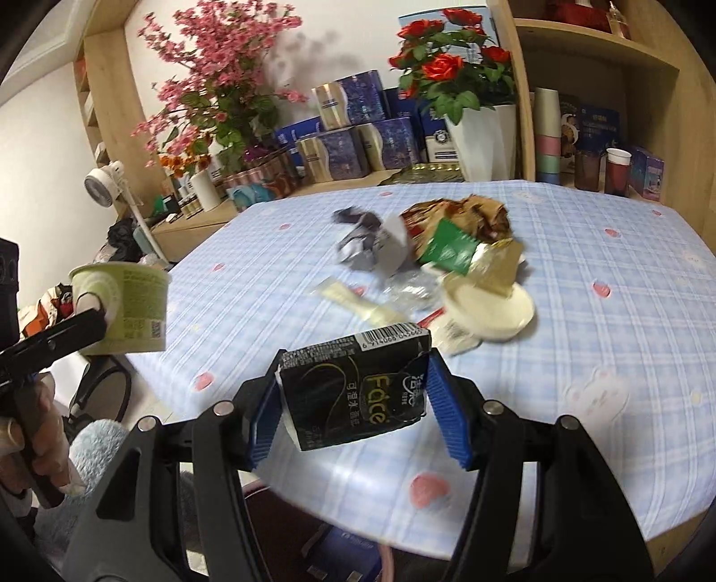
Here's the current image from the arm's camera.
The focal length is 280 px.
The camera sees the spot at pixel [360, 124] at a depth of 734 mm.
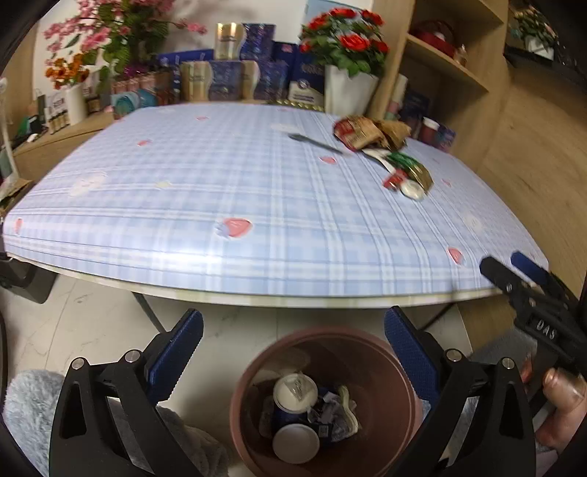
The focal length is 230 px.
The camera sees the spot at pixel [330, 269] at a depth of 189 mm.
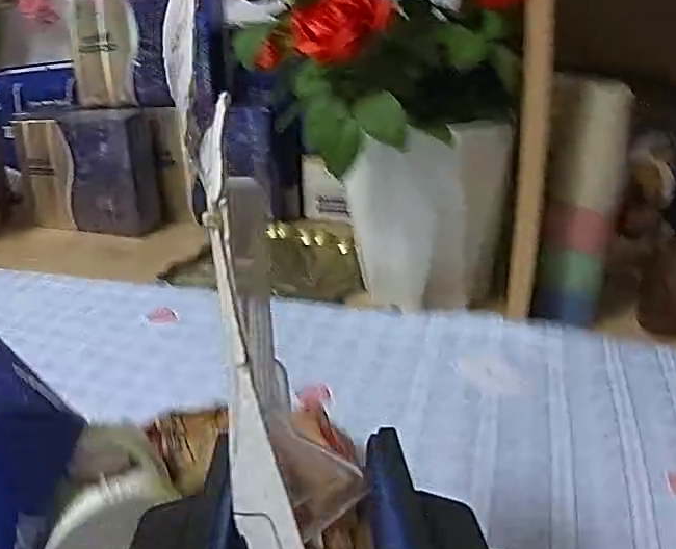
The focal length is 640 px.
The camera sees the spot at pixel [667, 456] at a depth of 378 mm.
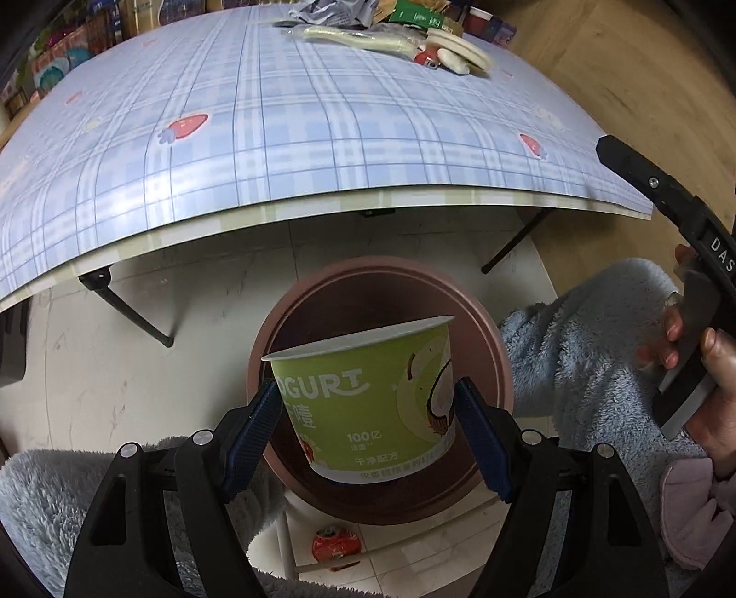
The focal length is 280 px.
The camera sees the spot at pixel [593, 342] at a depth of 217 mm.
